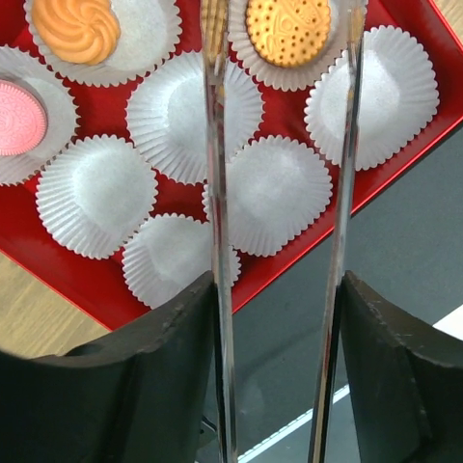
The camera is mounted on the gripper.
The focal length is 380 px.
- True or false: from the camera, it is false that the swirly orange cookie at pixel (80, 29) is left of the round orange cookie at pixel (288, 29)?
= false
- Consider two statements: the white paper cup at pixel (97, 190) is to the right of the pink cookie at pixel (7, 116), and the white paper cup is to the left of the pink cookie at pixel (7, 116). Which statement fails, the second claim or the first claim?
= the second claim
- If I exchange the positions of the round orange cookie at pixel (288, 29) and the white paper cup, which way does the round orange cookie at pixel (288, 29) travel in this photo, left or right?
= left
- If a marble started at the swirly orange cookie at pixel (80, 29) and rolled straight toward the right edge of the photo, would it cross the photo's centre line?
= yes
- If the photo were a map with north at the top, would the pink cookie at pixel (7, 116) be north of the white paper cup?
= yes
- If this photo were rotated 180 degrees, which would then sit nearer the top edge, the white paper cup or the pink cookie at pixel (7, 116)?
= the white paper cup
